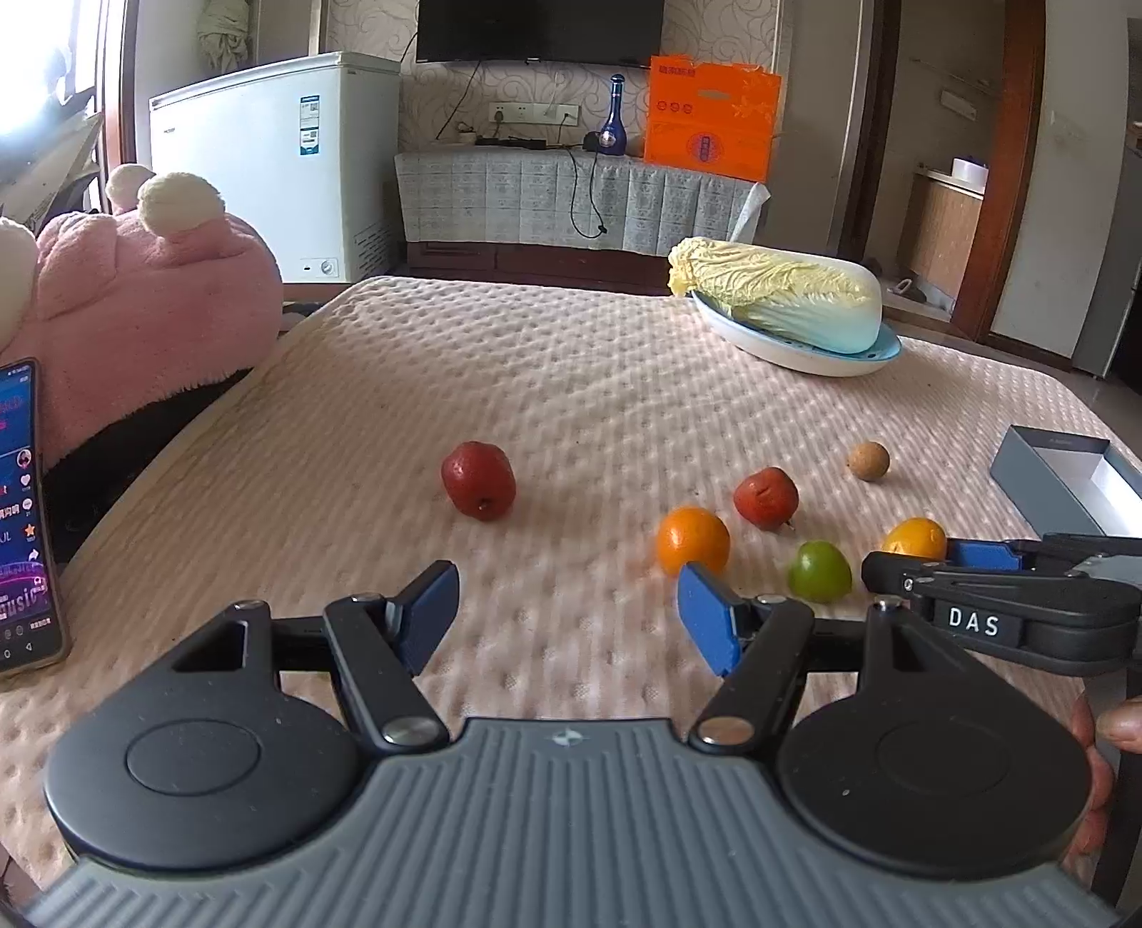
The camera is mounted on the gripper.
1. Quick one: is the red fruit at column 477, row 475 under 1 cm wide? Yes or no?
no
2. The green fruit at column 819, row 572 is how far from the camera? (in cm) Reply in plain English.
Measured from the camera, the green fruit at column 819, row 572 is 20.5 cm away.
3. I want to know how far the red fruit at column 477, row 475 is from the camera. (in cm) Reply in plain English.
The distance between the lens and the red fruit at column 477, row 475 is 23.2 cm.
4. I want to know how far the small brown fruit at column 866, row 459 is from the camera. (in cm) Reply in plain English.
The small brown fruit at column 866, row 459 lies at roughly 28.3 cm from the camera.
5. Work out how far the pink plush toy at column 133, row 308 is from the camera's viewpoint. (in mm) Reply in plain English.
The estimated depth of the pink plush toy at column 133, row 308 from the camera is 220 mm.
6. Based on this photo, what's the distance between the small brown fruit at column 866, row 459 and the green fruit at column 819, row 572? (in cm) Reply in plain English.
The distance from the small brown fruit at column 866, row 459 to the green fruit at column 819, row 572 is 11.6 cm.
